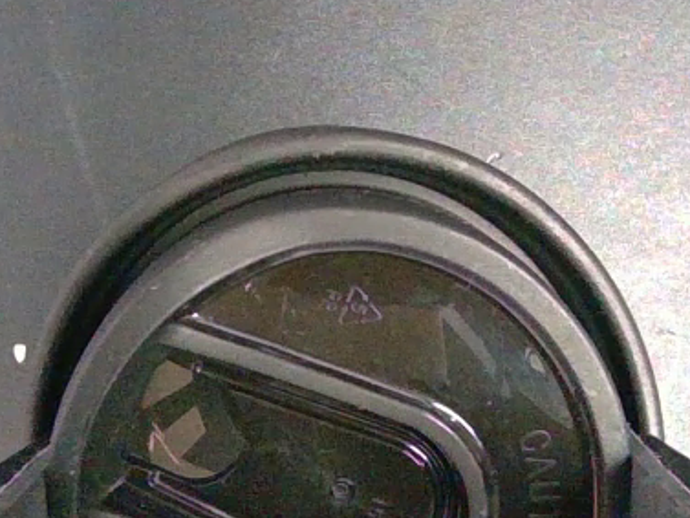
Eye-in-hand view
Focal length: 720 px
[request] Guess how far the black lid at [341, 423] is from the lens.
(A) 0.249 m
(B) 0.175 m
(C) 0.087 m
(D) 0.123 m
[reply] C
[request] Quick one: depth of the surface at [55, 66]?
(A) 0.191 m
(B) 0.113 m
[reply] A
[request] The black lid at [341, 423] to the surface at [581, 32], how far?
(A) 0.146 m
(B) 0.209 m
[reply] A
